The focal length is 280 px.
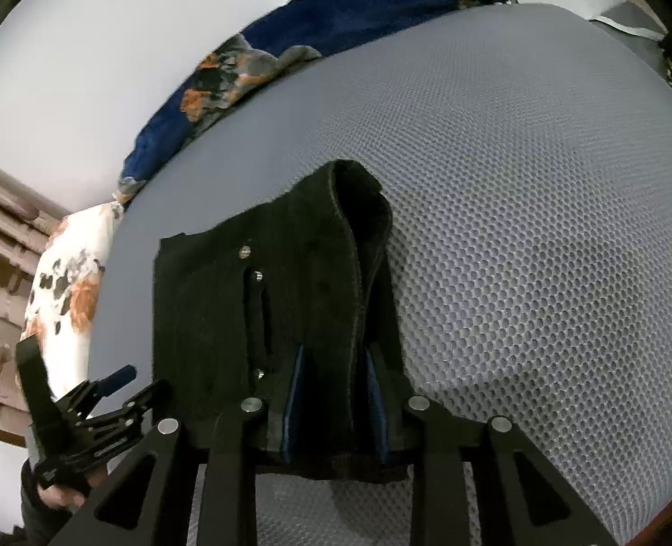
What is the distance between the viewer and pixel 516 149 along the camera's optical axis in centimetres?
17.3

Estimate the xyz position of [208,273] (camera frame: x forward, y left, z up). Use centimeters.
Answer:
(22.6, 11.0, 0.0)

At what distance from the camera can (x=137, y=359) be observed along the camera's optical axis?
1.052 feet

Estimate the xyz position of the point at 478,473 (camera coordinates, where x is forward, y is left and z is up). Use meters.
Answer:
(0.060, -0.043, -0.060)

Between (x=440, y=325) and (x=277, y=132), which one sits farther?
(x=277, y=132)

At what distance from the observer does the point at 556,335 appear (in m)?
0.120

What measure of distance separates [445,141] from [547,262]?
131mm

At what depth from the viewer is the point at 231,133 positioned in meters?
0.414

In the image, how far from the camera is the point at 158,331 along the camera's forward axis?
0.825ft

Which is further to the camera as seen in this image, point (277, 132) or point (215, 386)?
point (277, 132)

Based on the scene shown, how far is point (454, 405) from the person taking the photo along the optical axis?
0.138 m

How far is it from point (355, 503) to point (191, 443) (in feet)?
0.431

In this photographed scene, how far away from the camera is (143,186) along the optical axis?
1.907 ft

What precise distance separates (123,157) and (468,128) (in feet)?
2.798

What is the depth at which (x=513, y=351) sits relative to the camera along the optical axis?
0.435 feet

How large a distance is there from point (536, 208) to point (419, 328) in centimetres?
11.5

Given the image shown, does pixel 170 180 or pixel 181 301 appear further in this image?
pixel 170 180
